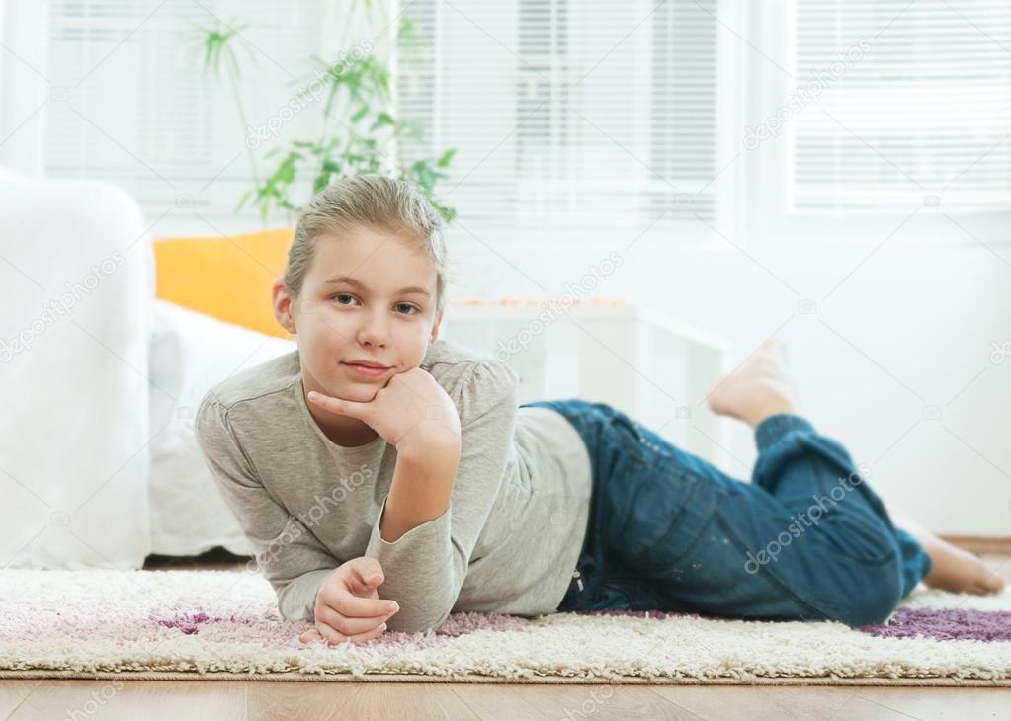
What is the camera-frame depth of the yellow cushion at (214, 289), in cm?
216.4
